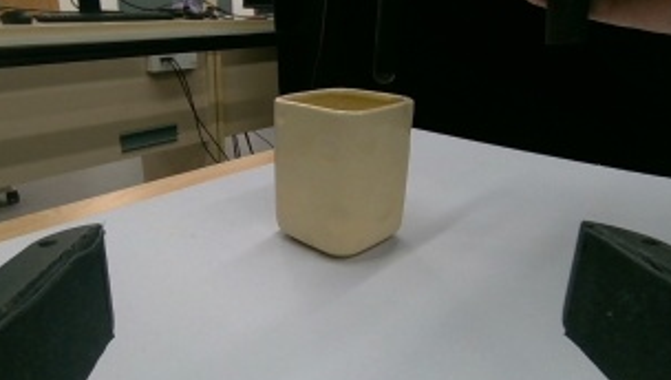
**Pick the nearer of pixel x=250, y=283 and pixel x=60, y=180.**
pixel x=250, y=283

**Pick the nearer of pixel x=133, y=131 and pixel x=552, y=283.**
pixel x=552, y=283

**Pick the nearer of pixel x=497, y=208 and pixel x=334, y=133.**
pixel x=334, y=133

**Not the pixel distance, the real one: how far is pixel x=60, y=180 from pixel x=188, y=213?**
approximately 208.6 centimetres

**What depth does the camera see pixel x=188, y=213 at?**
approximately 42.4 centimetres

